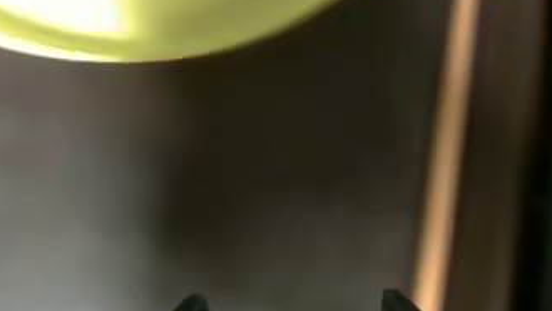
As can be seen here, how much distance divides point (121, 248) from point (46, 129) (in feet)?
0.129

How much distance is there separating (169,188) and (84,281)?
3.4 cm

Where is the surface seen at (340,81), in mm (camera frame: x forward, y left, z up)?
(171, -20, 24)

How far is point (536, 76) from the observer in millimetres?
176

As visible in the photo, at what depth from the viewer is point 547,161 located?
0.562ft

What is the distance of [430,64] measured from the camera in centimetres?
17.8

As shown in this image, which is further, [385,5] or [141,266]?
[385,5]

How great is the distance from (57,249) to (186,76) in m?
0.061

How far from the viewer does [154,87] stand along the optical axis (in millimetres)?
160

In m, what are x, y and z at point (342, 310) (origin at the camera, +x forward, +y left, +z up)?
(0.164, -0.020, -0.046)

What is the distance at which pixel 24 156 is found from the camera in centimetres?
15.0

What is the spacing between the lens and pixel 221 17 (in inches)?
6.22

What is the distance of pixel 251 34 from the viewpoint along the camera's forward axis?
157 mm

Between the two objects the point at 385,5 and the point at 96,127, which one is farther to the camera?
the point at 385,5

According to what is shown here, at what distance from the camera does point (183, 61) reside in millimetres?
162

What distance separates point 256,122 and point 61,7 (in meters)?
0.064

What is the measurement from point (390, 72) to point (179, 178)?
0.075 metres

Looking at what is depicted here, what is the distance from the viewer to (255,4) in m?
0.160

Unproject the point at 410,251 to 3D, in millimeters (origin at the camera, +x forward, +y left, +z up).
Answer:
(170, -42, -30)

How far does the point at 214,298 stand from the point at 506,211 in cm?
9.5

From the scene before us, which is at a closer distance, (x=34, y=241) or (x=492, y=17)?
(x=34, y=241)
